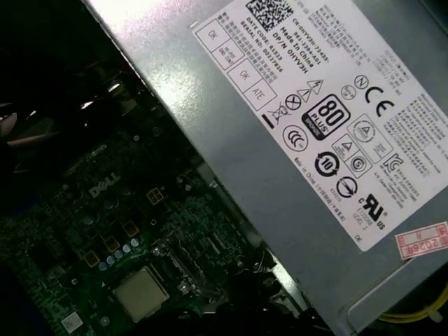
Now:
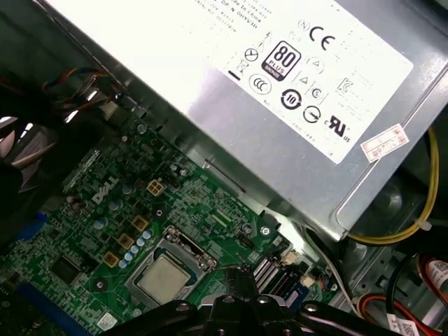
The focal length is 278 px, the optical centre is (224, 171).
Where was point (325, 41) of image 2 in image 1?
[382, 106]
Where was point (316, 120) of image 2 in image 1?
[350, 194]
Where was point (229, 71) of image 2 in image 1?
[263, 115]
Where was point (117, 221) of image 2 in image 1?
[108, 220]
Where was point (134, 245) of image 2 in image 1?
[119, 249]
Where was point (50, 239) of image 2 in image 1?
[36, 222]
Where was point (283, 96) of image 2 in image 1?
[319, 158]
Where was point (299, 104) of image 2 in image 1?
[335, 172]
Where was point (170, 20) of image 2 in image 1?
[210, 41]
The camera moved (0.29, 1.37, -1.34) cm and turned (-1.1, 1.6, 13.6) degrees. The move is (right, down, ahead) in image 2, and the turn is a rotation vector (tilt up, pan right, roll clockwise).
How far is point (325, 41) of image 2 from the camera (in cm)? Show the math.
Match in image 1: (382, 106)
Lens distortion: small
Corrected for the turn = (382, 106) rotated by (1.1, -1.6, -13.6) degrees = (353, 67)
Shift in x = 353 - 325 = 28 px
Pixels from centre = 353 - 224 = 129 px
Depth = (focal length · move right - pixels from centre · move ahead) / shift = (278 · 0.29 - 129 · (-1.34)) / 28 = (80.62 - (-172.86)) / 28 = 253.48 / 28 = 9.1 cm
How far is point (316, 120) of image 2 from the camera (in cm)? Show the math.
Match in image 1: (350, 194)
Lens distortion: small
Corrected for the turn = (350, 194) rotated by (1.1, -1.6, -13.6) degrees = (342, 159)
Shift in y = 159 - 120 = 39 px
Pixels from centre = 159 - 171 = -12 px
Depth = (focal length · move down - pixels from centre · move ahead) / shift = (278 · 1.37 - (-12) · (-1.34)) / 39 = (380.86 - 16.08) / 39 = 364.78 / 39 = 9.4 cm
